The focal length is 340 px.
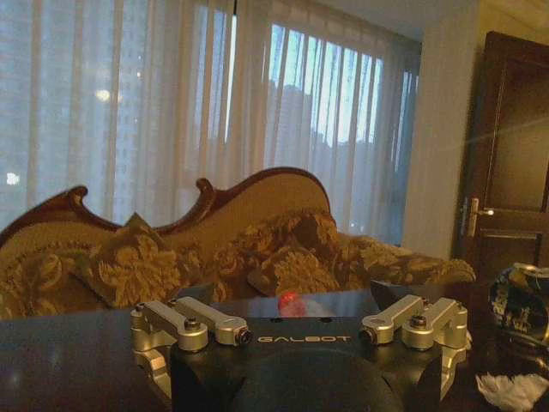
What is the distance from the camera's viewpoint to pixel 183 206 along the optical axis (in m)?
2.321

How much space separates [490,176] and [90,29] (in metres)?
2.579

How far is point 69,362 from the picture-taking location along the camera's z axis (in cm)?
32.1

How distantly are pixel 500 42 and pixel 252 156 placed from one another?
1722 mm

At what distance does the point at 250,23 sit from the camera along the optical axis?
2401 mm

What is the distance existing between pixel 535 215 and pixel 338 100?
5.389 feet

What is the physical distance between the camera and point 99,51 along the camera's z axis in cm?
198.3

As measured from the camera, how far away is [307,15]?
8.516 feet

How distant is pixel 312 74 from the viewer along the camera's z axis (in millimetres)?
2674

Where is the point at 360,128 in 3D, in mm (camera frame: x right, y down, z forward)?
(736, -717, 2939)

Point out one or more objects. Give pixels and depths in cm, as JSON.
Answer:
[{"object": "can", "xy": [521, 300], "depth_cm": 47.2}]

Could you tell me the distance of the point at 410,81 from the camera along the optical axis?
314.7 centimetres

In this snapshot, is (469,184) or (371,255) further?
(469,184)

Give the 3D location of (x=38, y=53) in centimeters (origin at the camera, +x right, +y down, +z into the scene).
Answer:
(-131.8, -86.9, 185.2)

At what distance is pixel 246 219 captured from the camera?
175.7 centimetres

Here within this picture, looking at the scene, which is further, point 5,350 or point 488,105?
point 488,105

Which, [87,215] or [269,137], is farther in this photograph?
[269,137]

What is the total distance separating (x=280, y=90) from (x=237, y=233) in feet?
4.544
